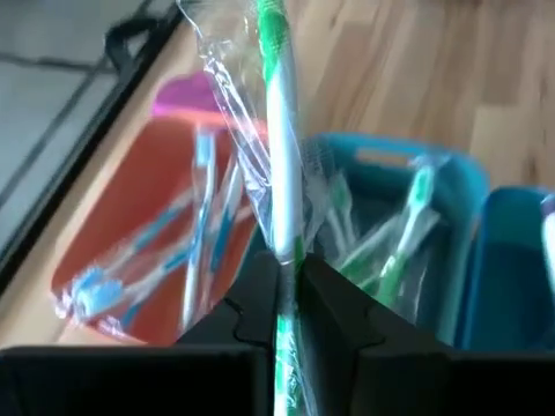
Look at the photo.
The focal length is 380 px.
The green toothbrush near x=275, y=128 appears at a camera distance of 0.105m.
The distance from the camera to the spot at pixel x=384, y=28 minus the distance to the spot at pixel x=414, y=193 comes out to 0.191m.
The spot at pixel x=56, y=20 sits deeper in the scene than the spot at pixel x=47, y=240, by 2.129m.
The camera depth at the spot at pixel x=538, y=104 is 0.375m.
As far as I can tell, the spot at pixel x=16, y=96 is 2.183m from the camera.
The spot at pixel x=523, y=270 lies at roughly 0.303m from the camera.
